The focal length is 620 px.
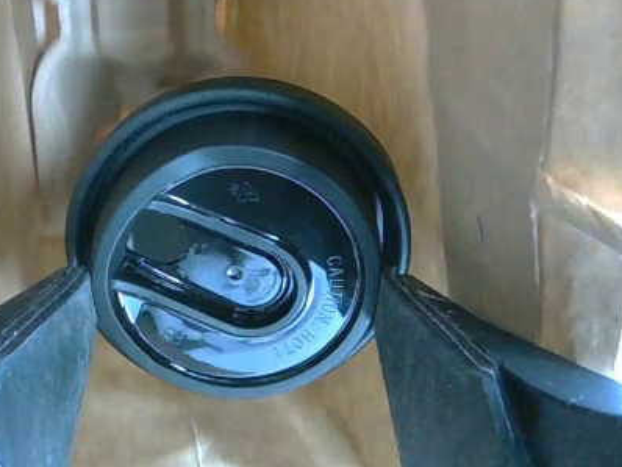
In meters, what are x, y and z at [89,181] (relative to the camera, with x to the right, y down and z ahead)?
(-0.058, -0.013, 0.156)

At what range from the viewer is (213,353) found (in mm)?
142

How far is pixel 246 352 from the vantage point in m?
0.14

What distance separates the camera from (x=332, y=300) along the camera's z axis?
15.1cm

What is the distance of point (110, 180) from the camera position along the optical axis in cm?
15.5

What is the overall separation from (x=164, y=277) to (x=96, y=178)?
33 millimetres

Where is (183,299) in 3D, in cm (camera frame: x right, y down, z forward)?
(-3.0, 1.5, 14.5)

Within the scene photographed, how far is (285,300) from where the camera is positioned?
0.491 feet

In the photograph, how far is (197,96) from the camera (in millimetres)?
155

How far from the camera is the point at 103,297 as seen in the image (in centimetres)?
14.5

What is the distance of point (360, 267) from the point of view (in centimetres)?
15.1

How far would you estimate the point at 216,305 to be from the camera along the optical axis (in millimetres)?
145

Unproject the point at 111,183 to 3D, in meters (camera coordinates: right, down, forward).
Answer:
(-0.052, -0.013, 0.154)
